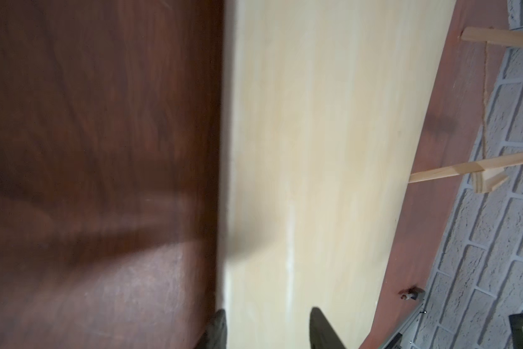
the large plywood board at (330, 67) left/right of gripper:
right
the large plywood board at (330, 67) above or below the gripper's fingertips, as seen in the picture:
above
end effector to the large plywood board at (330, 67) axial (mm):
79
